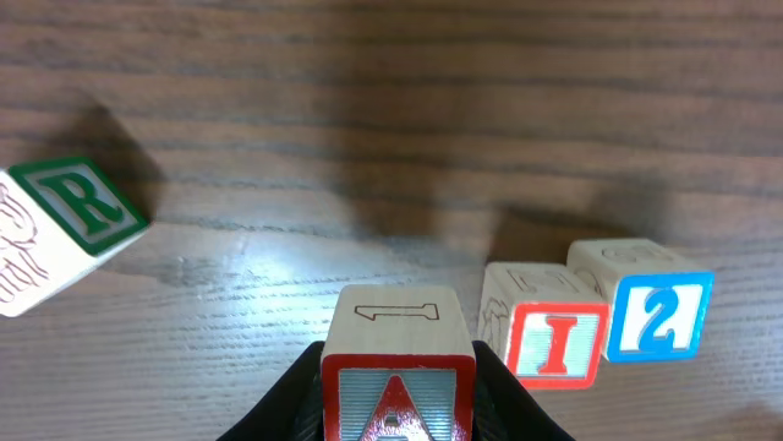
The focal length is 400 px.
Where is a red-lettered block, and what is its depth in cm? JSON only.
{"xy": [545, 314], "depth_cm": 11.6}
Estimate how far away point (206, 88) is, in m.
0.12
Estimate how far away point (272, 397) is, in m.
0.07
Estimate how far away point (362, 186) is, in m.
0.13
